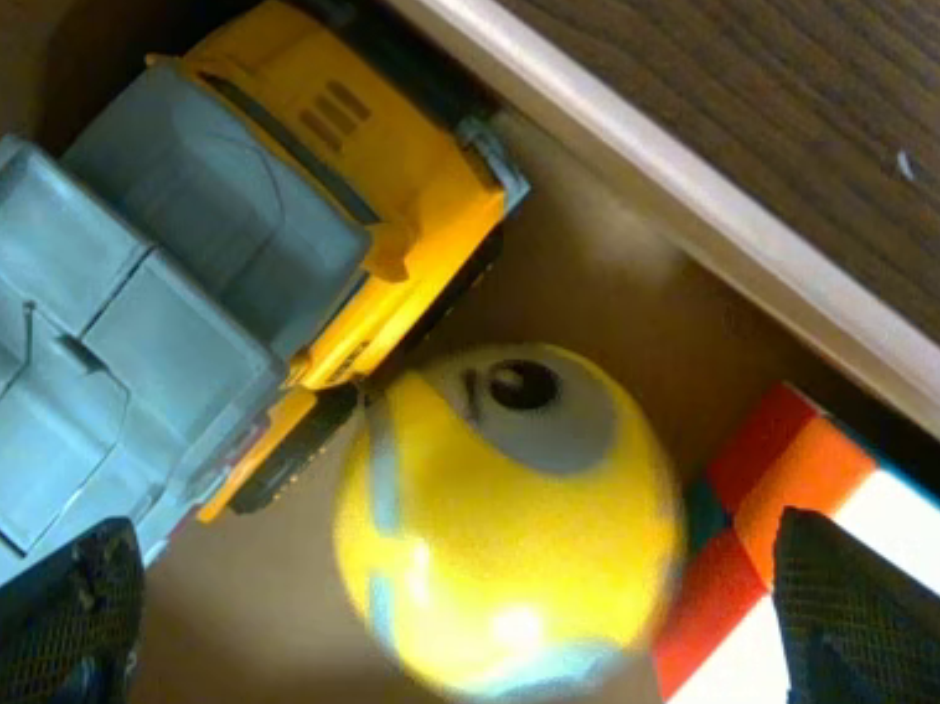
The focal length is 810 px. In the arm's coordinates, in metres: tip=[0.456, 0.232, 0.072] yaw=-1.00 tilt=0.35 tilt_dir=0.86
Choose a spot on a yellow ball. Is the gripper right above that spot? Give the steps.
Yellow ball: pixel (507, 514)
Going straight down, the gripper lands at: (452, 492)
Offset right in the image ~ 0.008 m
Offset up in the image ~ -0.003 m
Image right, in the arm's axes = (cos(yaw), sin(yaw)) = (cos(-1.00), sin(-1.00)) = (0.540, -0.841)
Image up, in the arm's axes = (-sin(yaw), cos(yaw)) = (0.841, 0.540)
Move = offset right * image right + offset up * image up = 0.008 * (0.540, -0.841) + (-0.003) * (0.841, 0.540) = (0.002, -0.008) m
New position = tip + move = (0.456, 0.232) + (0.002, -0.008) = (0.458, 0.224) m
Distance to move = sqrt(0.002**2 + (-0.008)**2) = 0.008 m
Lined up (within 0.02 m)? 0.008 < 0.02, so yes
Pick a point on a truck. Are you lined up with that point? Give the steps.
Truck: pixel (192, 271)
Going straight down, the gripper lands at: (452, 492)
Offset right in the image ~ -0.032 m
Offset up in the image ~ 0.033 m
Image right, in the arm's axes = (cos(yaw), sin(yaw)) = (cos(-1.00), sin(-1.00)) = (0.540, -0.841)
Image up, in the arm's axes = (-sin(yaw), cos(yaw)) = (0.841, 0.540)
Move = offset right * image right + offset up * image up = -0.032 * (0.540, -0.841) + 0.033 * (0.841, 0.540) = (0.010, 0.045) m
New position = tip + move = (0.456, 0.232) + (0.010, 0.045) = (0.466, 0.277) m
Distance to move = sqrt(0.010**2 + 0.045**2) = 0.046 m
Lined up (within 0.02 m)? 0.046 >= 0.02, so no
